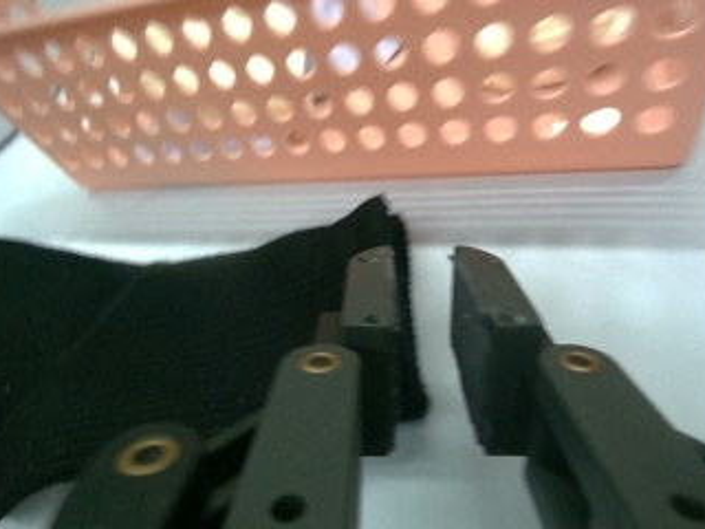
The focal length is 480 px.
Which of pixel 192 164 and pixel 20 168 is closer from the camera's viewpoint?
pixel 192 164

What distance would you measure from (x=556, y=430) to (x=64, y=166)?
0.247 meters

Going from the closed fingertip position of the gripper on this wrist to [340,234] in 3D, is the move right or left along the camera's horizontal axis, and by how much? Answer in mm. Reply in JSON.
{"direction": "left", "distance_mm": 20}

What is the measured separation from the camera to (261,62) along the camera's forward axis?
0.156 meters

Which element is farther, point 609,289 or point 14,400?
point 14,400

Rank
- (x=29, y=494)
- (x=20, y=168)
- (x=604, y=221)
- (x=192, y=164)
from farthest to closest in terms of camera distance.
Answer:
(x=20, y=168) → (x=192, y=164) → (x=604, y=221) → (x=29, y=494)

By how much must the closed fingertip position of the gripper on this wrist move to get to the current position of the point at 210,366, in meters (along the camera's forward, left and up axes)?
(0.024, 0.056, -0.022)

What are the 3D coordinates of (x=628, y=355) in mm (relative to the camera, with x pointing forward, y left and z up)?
(118, -71, -23)

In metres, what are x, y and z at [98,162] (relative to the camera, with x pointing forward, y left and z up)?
(0.227, 0.116, 0.047)

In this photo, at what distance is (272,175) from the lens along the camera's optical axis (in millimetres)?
201

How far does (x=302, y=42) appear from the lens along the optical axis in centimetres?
14.6

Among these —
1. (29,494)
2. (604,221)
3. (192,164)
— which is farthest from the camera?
(192,164)

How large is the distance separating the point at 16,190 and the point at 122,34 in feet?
0.533

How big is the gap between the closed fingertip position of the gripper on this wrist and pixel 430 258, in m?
0.047

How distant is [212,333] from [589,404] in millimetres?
116

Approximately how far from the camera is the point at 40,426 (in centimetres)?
14.4

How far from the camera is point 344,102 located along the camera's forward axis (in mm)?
161

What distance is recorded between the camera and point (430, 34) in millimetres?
133

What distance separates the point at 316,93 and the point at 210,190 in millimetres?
80

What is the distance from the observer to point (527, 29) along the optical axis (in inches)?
4.92

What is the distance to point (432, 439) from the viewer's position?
0.121 metres

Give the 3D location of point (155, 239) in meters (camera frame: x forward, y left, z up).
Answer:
(0.209, 0.083, 0.011)

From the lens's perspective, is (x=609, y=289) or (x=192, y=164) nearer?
(x=609, y=289)

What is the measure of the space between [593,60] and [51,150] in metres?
0.225

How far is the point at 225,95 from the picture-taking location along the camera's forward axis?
0.563ft

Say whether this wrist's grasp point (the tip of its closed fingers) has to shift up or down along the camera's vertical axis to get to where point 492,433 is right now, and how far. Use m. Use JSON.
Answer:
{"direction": "down", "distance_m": 0.021}

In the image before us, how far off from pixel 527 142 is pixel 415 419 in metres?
0.096
